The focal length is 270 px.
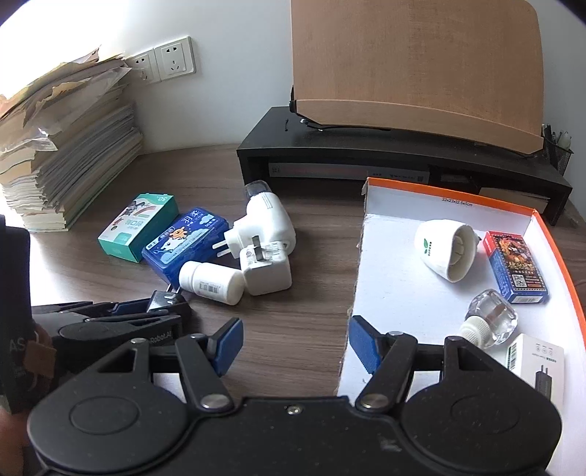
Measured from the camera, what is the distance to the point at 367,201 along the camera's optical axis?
306 millimetres

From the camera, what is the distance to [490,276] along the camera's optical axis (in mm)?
234

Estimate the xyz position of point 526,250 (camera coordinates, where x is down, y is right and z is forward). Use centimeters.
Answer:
(-0.7, 26.7, 23.0)

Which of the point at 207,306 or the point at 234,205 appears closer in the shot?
the point at 207,306

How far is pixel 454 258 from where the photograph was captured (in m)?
0.221

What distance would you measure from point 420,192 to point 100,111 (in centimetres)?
60.5

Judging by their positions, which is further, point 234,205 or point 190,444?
point 234,205

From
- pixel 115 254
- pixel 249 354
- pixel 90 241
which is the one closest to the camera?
pixel 249 354

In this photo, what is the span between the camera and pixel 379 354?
91 mm

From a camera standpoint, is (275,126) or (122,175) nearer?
(275,126)

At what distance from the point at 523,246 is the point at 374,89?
0.270m

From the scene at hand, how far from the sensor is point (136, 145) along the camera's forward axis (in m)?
0.526

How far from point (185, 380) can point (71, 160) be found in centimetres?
50.8

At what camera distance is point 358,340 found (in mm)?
114

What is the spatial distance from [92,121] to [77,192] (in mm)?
158

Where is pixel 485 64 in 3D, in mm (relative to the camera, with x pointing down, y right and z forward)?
(-264, 263, 234)

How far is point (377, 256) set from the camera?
27.1cm

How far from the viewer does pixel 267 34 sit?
359mm

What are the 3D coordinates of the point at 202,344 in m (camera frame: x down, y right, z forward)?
(0.032, -0.034, 0.094)

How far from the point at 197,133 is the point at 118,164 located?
0.192 m

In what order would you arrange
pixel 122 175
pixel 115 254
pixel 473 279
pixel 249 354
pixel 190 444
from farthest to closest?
pixel 122 175 > pixel 115 254 > pixel 473 279 > pixel 249 354 > pixel 190 444

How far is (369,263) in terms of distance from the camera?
26.5cm

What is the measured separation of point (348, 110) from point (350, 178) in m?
0.101
